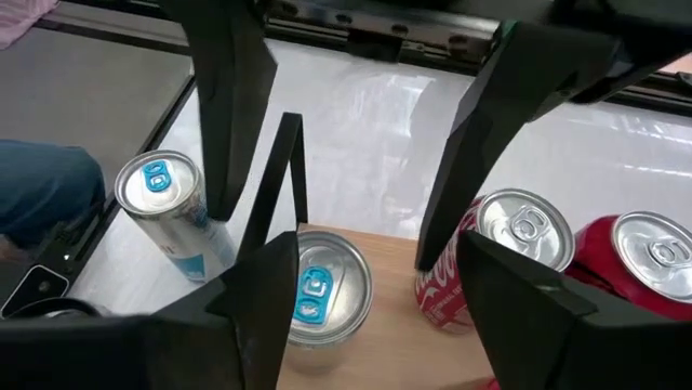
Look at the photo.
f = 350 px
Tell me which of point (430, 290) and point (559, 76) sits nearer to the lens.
Point (559, 76).

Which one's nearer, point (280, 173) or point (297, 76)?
Point (280, 173).

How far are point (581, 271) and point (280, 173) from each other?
7.3 in.

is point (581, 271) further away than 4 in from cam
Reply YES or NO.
YES.

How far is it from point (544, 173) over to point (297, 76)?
13.7 in.

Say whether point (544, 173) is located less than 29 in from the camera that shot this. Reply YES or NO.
YES.

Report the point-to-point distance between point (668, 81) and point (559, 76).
24.6 in.

